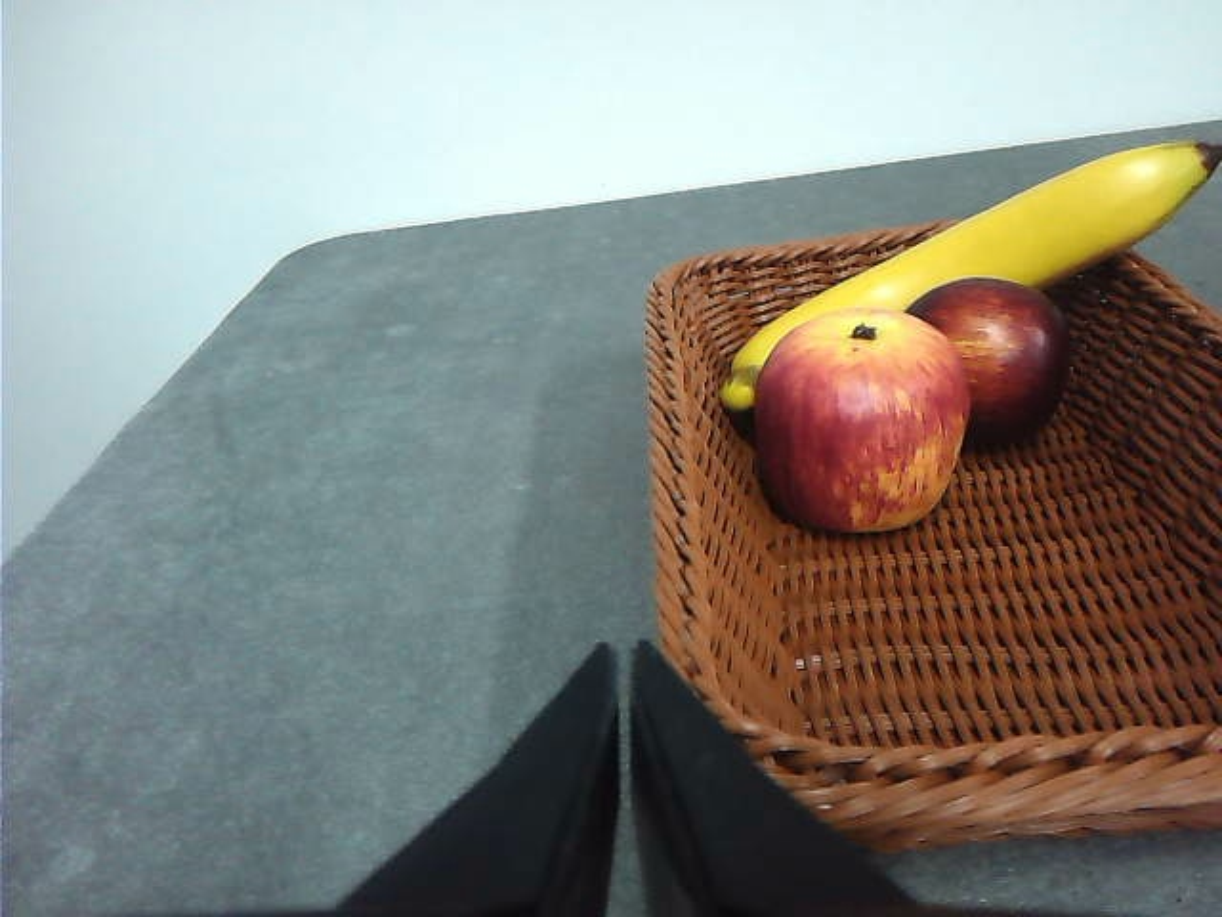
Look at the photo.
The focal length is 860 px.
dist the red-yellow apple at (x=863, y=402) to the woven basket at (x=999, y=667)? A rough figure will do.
9 cm

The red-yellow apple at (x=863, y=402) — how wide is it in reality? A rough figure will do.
7 cm

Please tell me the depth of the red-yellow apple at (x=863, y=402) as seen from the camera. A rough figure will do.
27 cm

